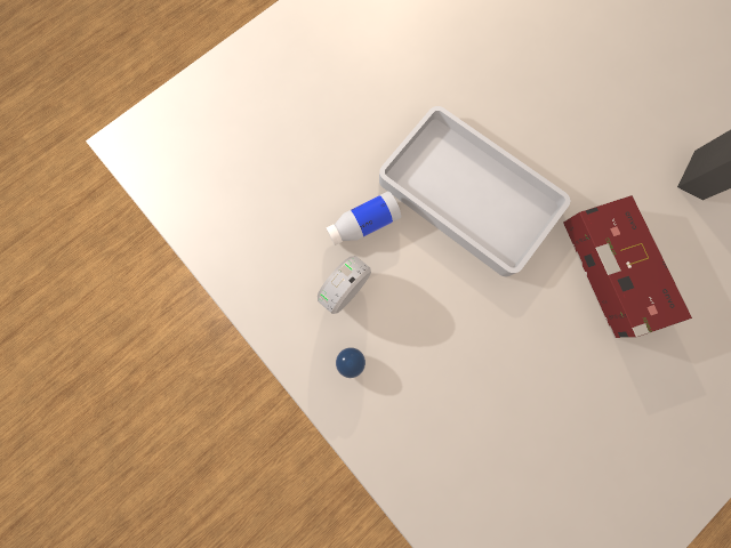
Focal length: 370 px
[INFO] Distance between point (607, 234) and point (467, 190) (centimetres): 20.9
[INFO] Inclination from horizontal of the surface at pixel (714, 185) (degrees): 90
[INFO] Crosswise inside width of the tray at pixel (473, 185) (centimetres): 14.1
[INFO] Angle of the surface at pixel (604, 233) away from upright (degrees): 90
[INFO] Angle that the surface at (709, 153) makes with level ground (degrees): 90
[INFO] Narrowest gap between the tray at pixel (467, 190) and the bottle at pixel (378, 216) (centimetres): 1.1
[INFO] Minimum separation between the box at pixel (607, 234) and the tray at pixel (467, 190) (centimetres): 1.4
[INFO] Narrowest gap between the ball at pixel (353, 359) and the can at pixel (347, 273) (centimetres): 5.2
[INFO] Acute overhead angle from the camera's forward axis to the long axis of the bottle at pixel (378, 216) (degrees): 66
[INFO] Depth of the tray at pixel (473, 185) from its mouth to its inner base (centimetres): 2.3
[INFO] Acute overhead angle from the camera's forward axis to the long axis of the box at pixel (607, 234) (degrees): 15
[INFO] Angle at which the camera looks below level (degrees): 79
